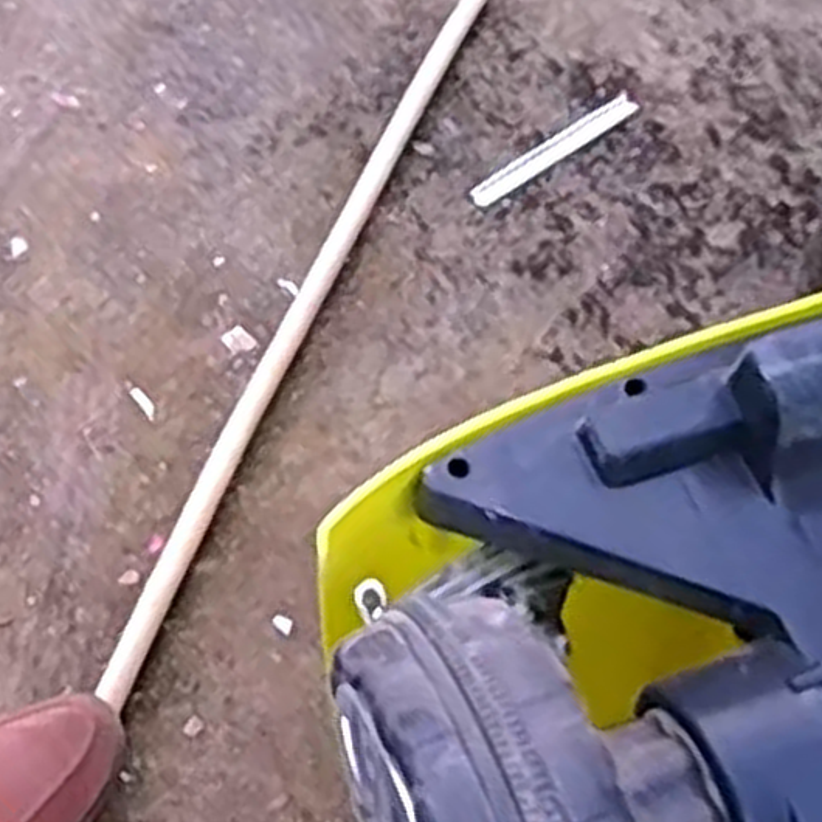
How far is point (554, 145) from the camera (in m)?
1.046
